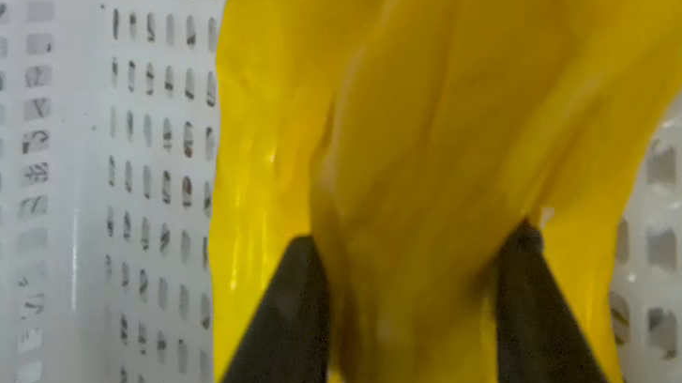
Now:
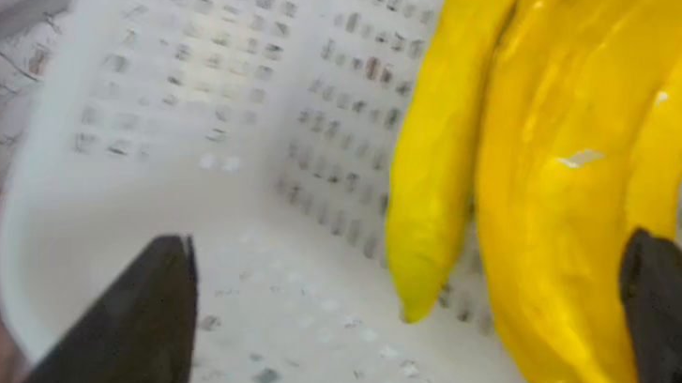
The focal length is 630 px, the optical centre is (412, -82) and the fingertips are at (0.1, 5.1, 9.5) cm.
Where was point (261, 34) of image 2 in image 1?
[1, 196]
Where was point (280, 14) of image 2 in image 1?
[25, 154]
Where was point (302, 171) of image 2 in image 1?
[124, 346]
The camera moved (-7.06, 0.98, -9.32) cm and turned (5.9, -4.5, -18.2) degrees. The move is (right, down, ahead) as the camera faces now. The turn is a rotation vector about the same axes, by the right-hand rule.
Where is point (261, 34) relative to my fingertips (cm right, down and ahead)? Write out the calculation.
Match in image 1: (1, 196)
Lens distortion: small
With the camera's turn undone = (1, 196) rotated by (-5.9, 4.5, 18.2) degrees = (-21, 123)
Shift in x = -21 − 261 = -282 px
Pixels from centre = -21 − 412 = -433 px
Depth = (focal length × move right − pixels from centre × move ahead) ÷ shift = (630 × (-7.06) − (-433) × (-9.32)) ÷ (-282) = (-4447.8 − 4035.56) ÷ (-282) = -8483.36 ÷ (-282) = 30.1 cm
Right of the camera ≈ -7.2 cm
Down from the camera ≈ 5.2 cm
From the fingertips = (right, down, depth) − fingertips = (-7.2, 5.2, 30.1) − (0.1, 5.1, 9.5) = (-7.3, 0.1, 20.6) cm
Would closing now pinch that exact spot? no
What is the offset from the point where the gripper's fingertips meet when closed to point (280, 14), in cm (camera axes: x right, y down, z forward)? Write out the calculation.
Match in image 1: (25, 154)
Lens distortion: small
With the camera's turn undone = (25, 154) rotated by (-5.9, 4.5, 18.2) degrees = (16, 91)
Shift in x = 16 − 280 = -264 px
Pixels from centre = 16 − 412 = -396 px
Depth = (focal length × move right − pixels from centre × move ahead) ÷ shift = (630 × (-7.06) − (-396) × (-9.32)) ÷ (-264) = (-4447.8 − 3690.72) ÷ (-264) = -8138.52 ÷ (-264) = 30.8 cm
Right of the camera ≈ -6.4 cm
Down from the camera ≈ 4.4 cm
From the fingertips = (right, down, depth) − fingertips = (-6.4, 4.4, 30.8) − (0.1, 5.1, 9.5) = (-6.5, -0.7, 21.3) cm
Would closing now pinch that exact spot? no
